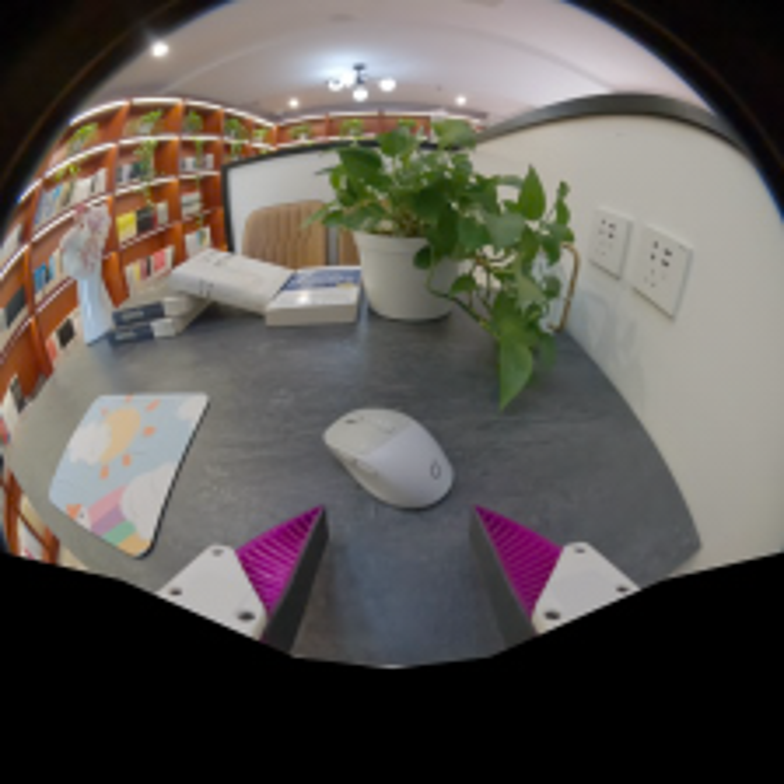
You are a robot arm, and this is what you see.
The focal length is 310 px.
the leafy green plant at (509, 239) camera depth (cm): 23.0
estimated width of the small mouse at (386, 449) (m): 0.059
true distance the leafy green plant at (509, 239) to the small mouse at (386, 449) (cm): 20.3
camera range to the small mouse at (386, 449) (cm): 20.6
